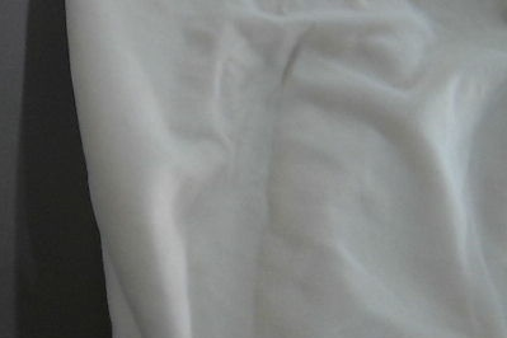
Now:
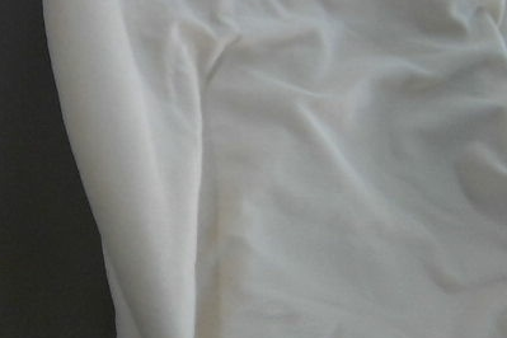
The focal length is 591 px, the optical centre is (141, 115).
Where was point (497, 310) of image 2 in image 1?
out of view
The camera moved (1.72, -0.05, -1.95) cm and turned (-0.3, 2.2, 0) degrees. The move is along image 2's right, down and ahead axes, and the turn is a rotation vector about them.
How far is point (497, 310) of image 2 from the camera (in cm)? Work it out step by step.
Match in image 1: out of view, so can't triangulate
Depth by eye ≈ 27.5 cm
